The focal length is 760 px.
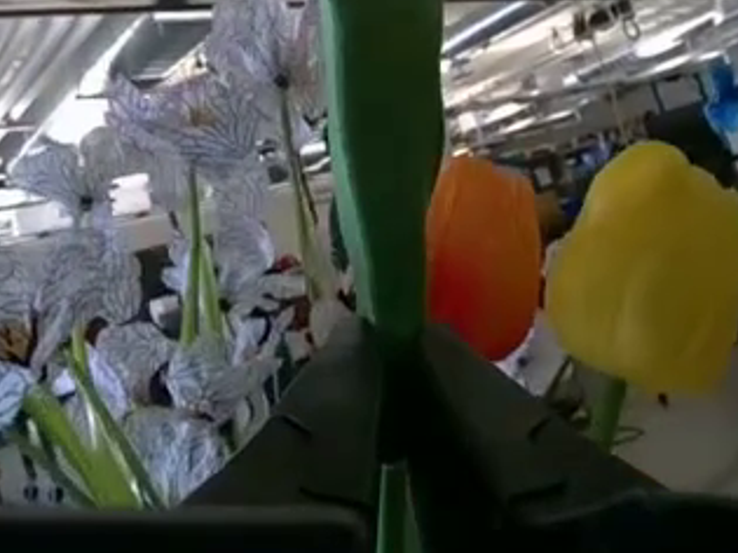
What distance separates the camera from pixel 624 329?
0.482 ft

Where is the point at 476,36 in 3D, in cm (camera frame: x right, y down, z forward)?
(73.7, -166.4, 521.1)

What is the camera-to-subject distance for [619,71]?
17.157ft

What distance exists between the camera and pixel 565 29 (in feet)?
17.061

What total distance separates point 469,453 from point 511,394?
0.013m

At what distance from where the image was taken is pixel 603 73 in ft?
17.177

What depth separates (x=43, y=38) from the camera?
411.0 centimetres

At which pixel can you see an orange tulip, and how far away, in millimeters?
(481, 249), 152 millimeters

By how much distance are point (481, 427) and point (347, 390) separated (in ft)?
0.049

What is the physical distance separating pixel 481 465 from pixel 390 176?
1.54 inches

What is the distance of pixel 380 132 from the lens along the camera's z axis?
92 mm

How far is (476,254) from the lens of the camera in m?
0.152

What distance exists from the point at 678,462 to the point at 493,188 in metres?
3.354

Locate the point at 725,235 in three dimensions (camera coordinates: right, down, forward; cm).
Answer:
(6.7, -0.8, 14.7)

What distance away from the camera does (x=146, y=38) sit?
4.409 metres
